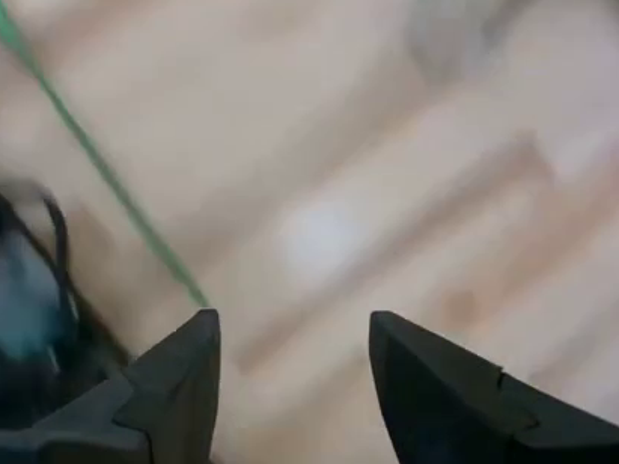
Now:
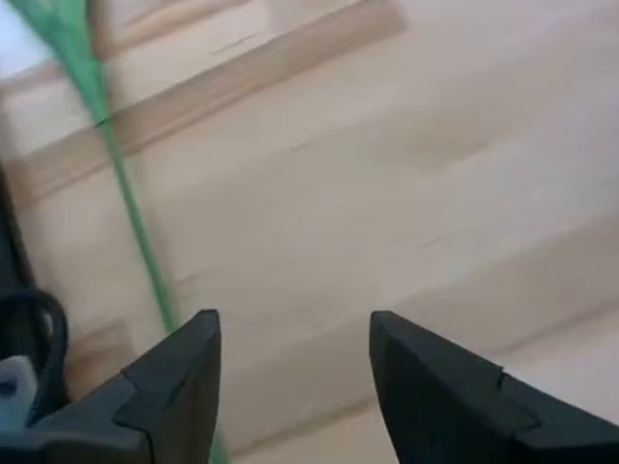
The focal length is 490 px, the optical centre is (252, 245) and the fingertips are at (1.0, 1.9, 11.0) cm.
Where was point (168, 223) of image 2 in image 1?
[92, 113]
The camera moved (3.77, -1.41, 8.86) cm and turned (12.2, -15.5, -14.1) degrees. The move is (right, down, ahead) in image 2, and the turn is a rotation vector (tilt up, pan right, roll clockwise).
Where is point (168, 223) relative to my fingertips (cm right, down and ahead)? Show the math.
Match in image 1: (92, 113)
Lens distortion: small
With the camera's turn undone = (92, 113) rotated by (-12.2, 15.5, 14.1) degrees = (254, 207)
Shift in x = 254 - 168 = 86 px
Pixels from centre = 254 - 252 = 2 px
Depth = (focal length · move right - pixels from centre · move ahead) / shift = (490 · 3.77 - 2 · 8.86) / 86 = (1847.3 - 17.72) / 86 = 1829.58 / 86 = 21.3 cm
Right of the camera = (x - centre x) · depth / focal length = (168 - 252) · 21.3 / 490 = -3.7 cm
Down from the camera = (y - centre y) · depth / focal length = (223 - 245) · 21.3 / 490 = -1.0 cm
From the fingertips = (right, down, depth) - fingertips = (-3.7, -1.0, 21.3) - (1.0, 1.9, 11.0) = (-4.7, -2.9, 10.3) cm
Between the fingers? no
